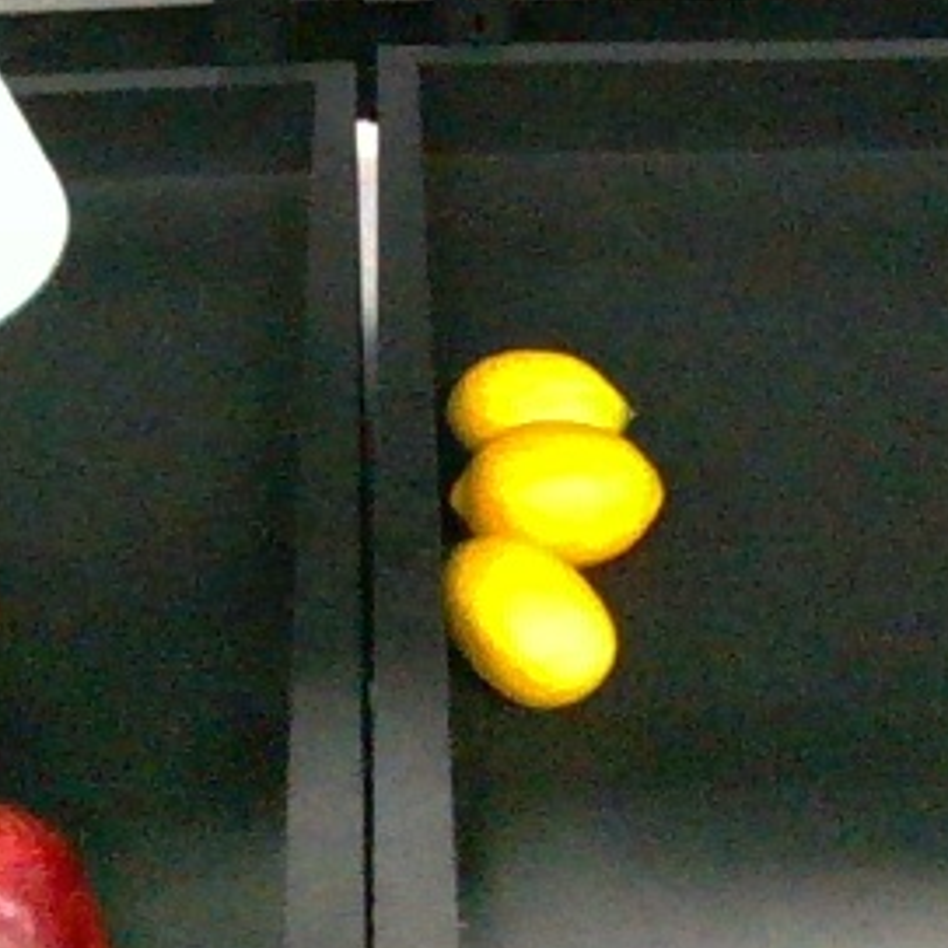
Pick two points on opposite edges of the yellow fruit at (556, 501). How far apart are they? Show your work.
Actual span: about 6.1 cm
Edge pixels: (553, 420), (558, 553)
Span in pixels = sqrt((558 - 553)^2 + (553 - 420)^2) = 133 px
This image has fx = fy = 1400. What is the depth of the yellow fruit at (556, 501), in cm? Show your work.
Depth = focal length * actual span / span in pixels = 1400 * 6.1 / 133 = 64.2 cm
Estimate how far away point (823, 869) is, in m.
0.504
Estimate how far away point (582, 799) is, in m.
0.525
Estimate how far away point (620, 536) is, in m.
0.618
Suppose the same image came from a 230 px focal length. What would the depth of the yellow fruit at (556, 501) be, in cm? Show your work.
Depth = focal length * actual span / span in pixels = 230 * 6.1 / 133 = 10.5 cm
